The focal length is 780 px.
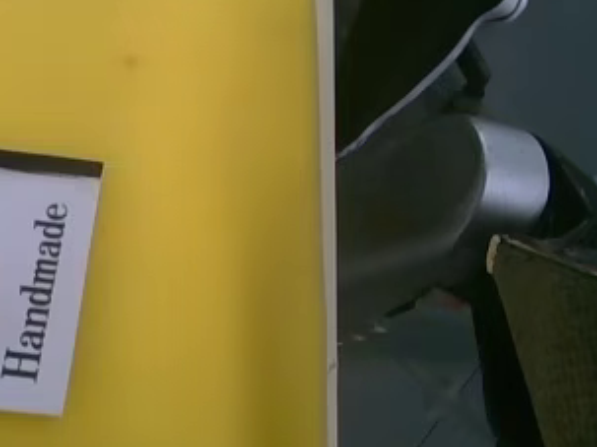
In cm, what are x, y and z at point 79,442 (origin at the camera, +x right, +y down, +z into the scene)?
(-4.9, 4.9, 17.0)

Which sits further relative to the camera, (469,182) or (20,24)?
(469,182)

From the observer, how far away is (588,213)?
467 millimetres

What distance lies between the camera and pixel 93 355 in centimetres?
18.1

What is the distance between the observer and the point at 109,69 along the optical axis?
225mm

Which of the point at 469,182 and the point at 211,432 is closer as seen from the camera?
the point at 211,432

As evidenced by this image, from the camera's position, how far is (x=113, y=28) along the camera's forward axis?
0.233 m

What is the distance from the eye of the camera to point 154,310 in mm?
191

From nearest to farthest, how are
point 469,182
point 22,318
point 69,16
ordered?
point 22,318 < point 69,16 < point 469,182

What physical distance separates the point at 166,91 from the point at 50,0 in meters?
0.049

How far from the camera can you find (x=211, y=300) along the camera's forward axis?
0.196 metres

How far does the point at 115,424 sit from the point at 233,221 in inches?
2.46

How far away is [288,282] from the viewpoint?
7.99 inches

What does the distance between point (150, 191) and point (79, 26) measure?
0.206ft

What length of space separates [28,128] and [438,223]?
0.298 m

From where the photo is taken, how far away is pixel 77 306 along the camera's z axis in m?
0.182

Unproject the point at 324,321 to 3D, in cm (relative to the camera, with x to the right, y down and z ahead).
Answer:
(0.6, 2.4, 20.0)

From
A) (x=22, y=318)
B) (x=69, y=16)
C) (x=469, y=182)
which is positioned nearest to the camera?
(x=22, y=318)

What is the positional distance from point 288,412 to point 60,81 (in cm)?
11.3

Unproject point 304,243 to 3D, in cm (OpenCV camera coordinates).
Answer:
(0.1, 0.5, 21.0)

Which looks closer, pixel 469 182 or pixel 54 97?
pixel 54 97

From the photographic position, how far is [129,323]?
187 mm

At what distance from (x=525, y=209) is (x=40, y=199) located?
0.337 meters
